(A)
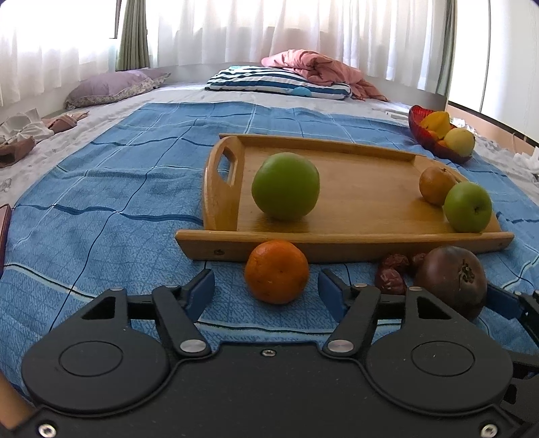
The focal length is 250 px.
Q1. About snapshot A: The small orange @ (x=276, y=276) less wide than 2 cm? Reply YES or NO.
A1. NO

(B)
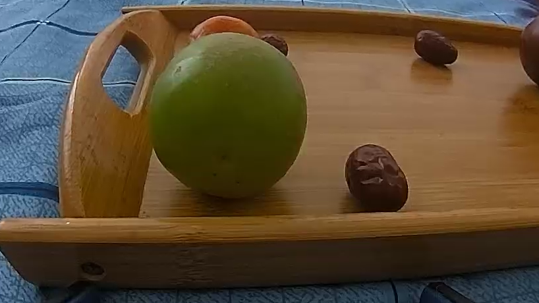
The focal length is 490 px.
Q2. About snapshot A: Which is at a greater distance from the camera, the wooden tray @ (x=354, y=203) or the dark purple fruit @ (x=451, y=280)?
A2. the wooden tray

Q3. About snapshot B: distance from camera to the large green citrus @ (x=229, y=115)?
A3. ~16.0 cm

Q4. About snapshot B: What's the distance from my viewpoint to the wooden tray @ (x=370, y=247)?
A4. ~14.9 cm

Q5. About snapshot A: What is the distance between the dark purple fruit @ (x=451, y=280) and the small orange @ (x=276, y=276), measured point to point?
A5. ~11.9 cm

